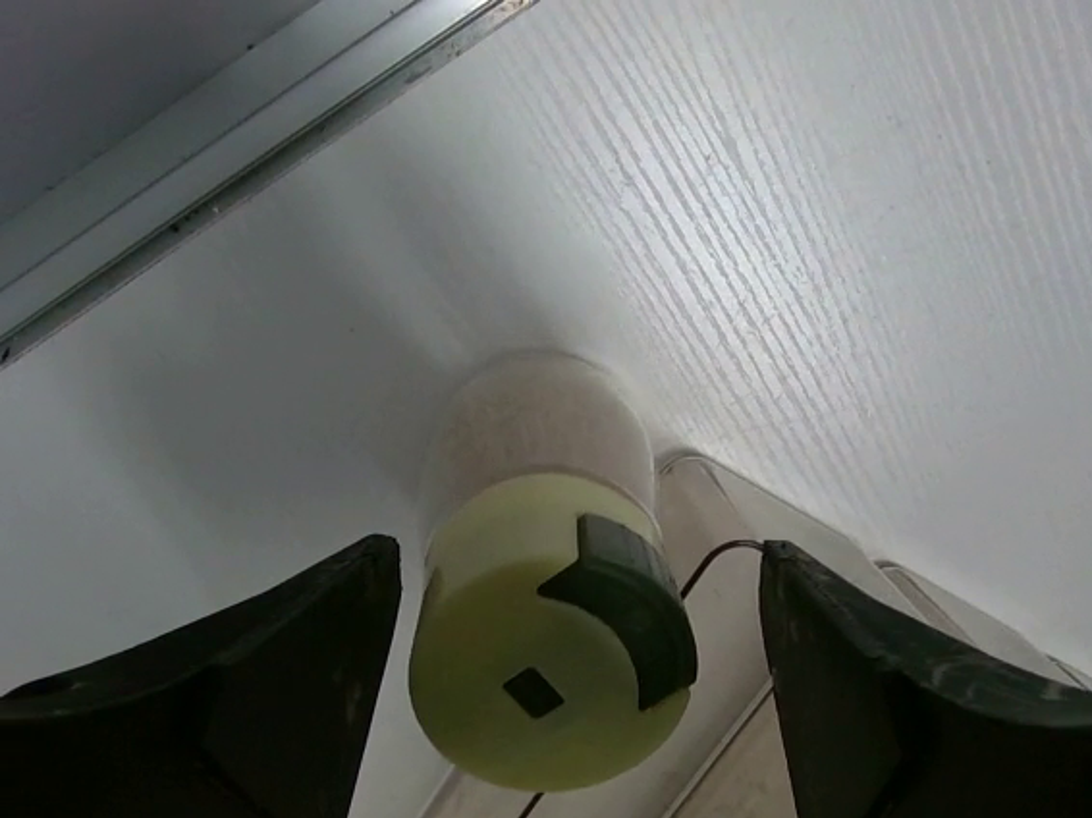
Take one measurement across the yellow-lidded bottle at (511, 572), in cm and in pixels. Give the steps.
Physical size ≈ 4.0 cm
Edge pixels: (425, 572), (668, 572)
Size in pixels = 668 − 425 = 243 px
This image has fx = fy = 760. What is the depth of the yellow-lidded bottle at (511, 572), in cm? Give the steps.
Depth = focal length × physical size ÷ size in pixels = 760 × 4.0 ÷ 243 = 12.5 cm
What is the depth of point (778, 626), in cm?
13.1
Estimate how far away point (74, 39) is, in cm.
16.9
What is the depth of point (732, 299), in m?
0.211
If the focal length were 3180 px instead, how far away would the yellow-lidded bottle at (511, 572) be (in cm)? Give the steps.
Depth = focal length × physical size ÷ size in pixels = 3180 × 4.0 ÷ 243 = 52.3 cm
